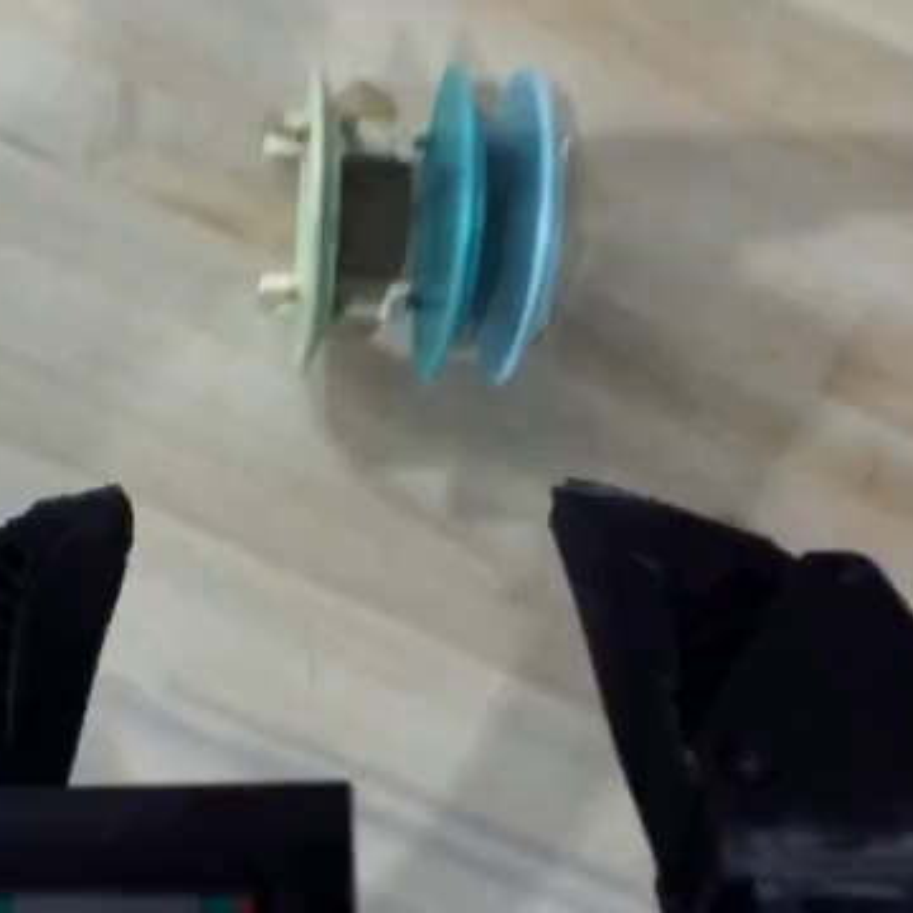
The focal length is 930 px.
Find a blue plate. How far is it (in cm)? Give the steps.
Position in the image: (523, 138)
Edge pixels: (514, 372), (531, 71)
Apparent size = √((531 − 514)² + (372 − 71)²) = 301 px
Real size ≈ 9.9 cm
Depth = focal length × real size ÷ apparent size = 930 × 9.9 ÷ 301 = 30.6 cm
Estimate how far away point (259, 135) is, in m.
0.406
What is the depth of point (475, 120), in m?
0.287
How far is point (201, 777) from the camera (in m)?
0.485
